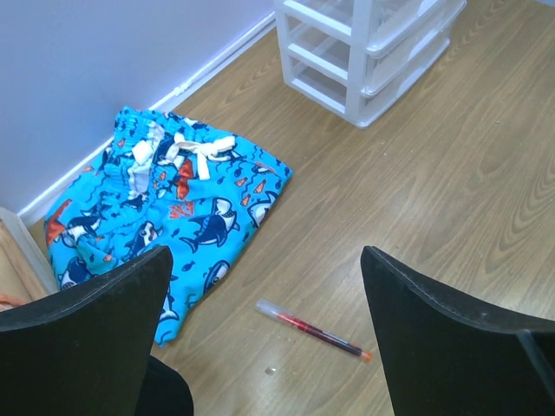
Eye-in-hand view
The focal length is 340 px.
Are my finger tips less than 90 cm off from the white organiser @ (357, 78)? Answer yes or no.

yes

